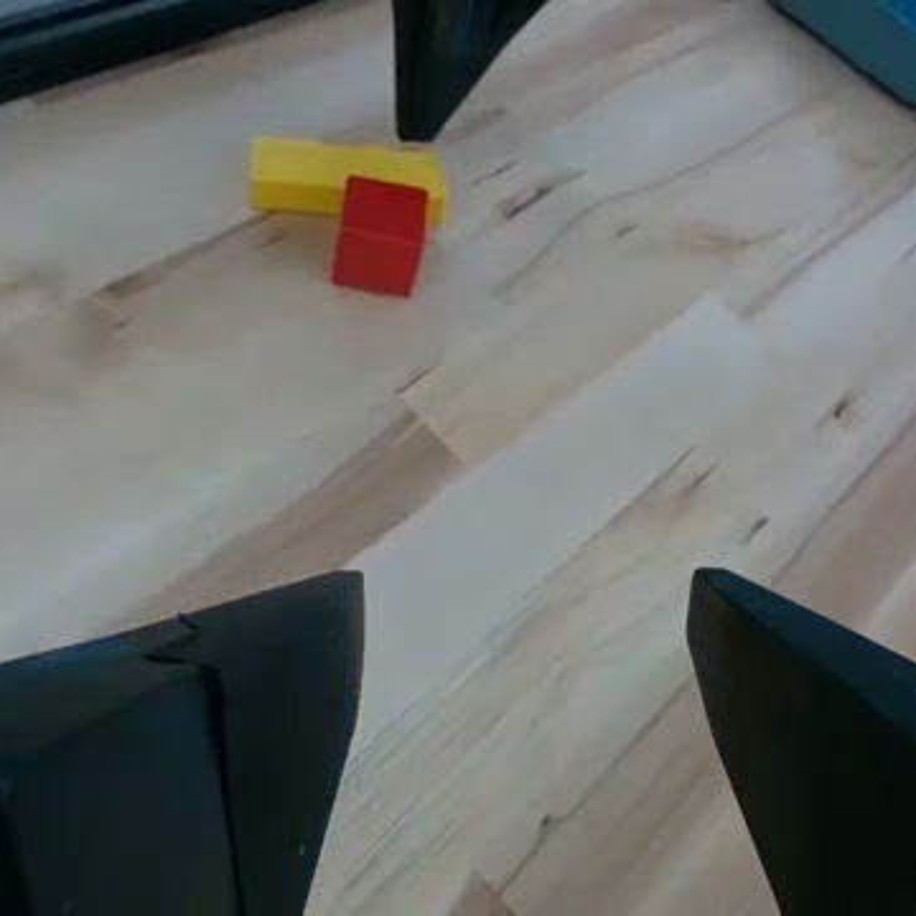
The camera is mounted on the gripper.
**Is the red cube less than 10 centimeters from the gripper's fingertips? Return a boolean.**
False

**What is the forward (approach-axis) distance from the jaw tips to the yellow block?**
23.6 centimeters

**Which way is the yellow block, left or right of the gripper jaws?**
Left

